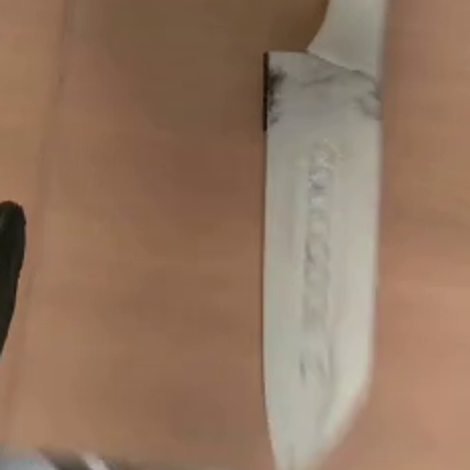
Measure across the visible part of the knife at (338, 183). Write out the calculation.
True size ~ 4.7 cm
Edge pixels: (266, 180), (380, 185)
Size in the image = sqrt((380 - 266)**2 + (185 - 180)**2) = 114 px
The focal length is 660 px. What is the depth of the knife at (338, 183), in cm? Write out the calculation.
Depth = focal length * true size / size in the image = 660 * 4.7 / 114 = 27.2 cm
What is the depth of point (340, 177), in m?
0.26
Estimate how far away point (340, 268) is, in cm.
26.1
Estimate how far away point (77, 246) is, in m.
0.27
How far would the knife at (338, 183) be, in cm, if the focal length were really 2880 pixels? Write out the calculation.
Depth = focal length * true size / size in the image = 2880 * 4.7 / 114 = 118.7 cm
